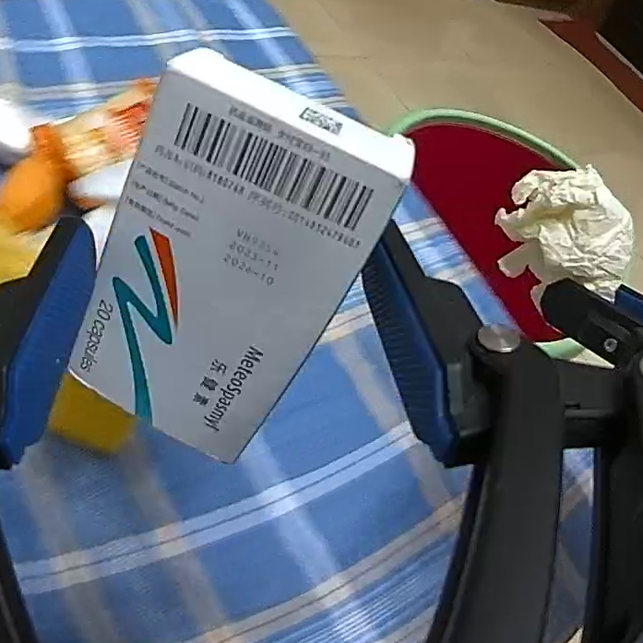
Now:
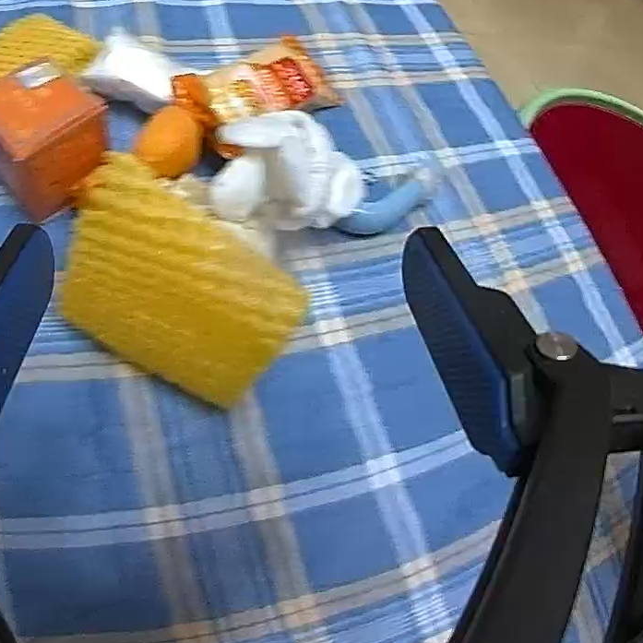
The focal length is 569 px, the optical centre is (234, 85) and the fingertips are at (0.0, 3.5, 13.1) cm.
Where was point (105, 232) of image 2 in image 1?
out of view
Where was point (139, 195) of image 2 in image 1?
[3, 250]
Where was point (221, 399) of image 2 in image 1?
[108, 445]
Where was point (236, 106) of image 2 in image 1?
[93, 155]
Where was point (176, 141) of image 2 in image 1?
[36, 193]
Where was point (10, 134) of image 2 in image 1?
out of view
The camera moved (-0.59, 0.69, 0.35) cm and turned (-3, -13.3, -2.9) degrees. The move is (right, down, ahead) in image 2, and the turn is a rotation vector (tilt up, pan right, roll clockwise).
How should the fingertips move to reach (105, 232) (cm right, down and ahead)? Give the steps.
Same point in image 1: out of view, so can't triangulate
Depth by eye ≈ 17.3 cm
Right of the camera ≈ -4.1 cm
Down from the camera ≈ 4.7 cm
From the fingertips = (right, down, depth) − fingertips = (-4.1, 4.7, 17.3) − (0.0, 3.5, 13.1) = (-4.1, 1.2, 4.2) cm
Would closing now pinch that exact spot? no
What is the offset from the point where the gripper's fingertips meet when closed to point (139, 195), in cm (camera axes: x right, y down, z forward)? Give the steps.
Same point in image 1: (3, 250)
Lens distortion: too large to triangulate
Depth by eye ≈ 17.1 cm
Right of the camera = (x − centre x) × depth / focal length = (139 − 234) × 17.1 / 569 = -2.9 cm
Down from the camera = (y − centre y) × depth / focal length = (195 − 85) × 17.1 / 569 = 3.3 cm
From the fingertips = (right, down, depth) − fingertips = (-2.9, 3.3, 17.1) − (0.0, 3.5, 13.1) = (-2.9, -0.2, 4.0) cm
Would closing now pinch that exact spot? no
